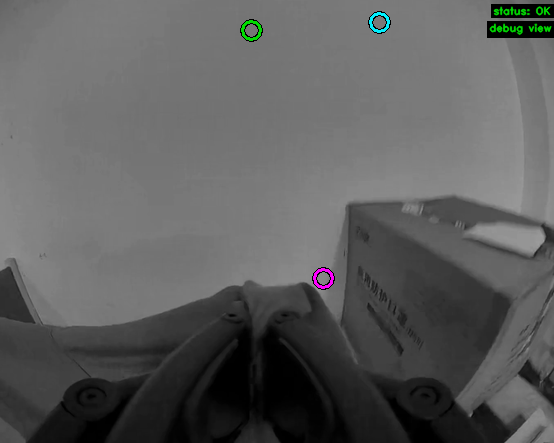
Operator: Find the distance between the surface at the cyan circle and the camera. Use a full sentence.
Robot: The camera's distance to the surface at the cyan circle comes out to 60.2 cm.
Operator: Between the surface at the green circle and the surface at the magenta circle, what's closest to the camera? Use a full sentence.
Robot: When the surface at the green circle and the surface at the magenta circle are compared by distance to the camera, the closer is the surface at the green circle.
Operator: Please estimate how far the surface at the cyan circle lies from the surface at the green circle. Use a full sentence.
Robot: The distance of the surface at the cyan circle from the surface at the green circle is about 49.0 cm.
